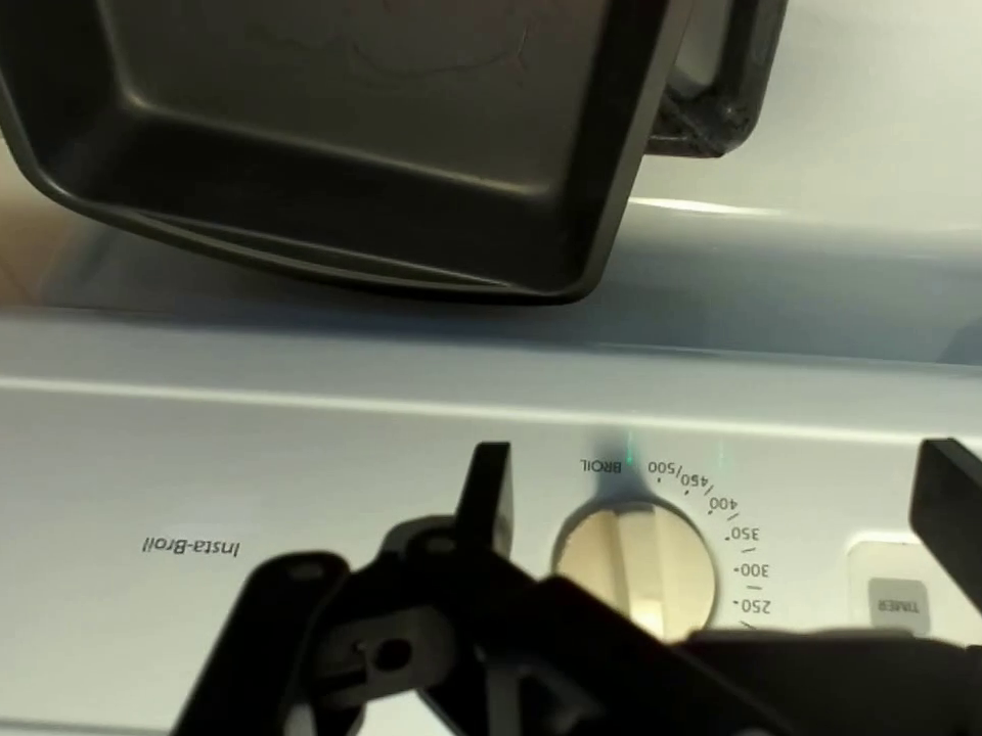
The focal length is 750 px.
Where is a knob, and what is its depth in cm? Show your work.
Pixel: (639, 568)
Opposite edges: (573, 514), (714, 602)
Size in pixels = sqrt((714 - 573)^2 + (602 - 514)^2) = 166 px
True size: about 5.2 cm
Depth = focal length * true size / size in pixels = 750 * 5.2 / 166 = 23.5 cm
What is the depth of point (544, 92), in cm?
28.8
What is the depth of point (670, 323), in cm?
35.2
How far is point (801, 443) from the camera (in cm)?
25.5
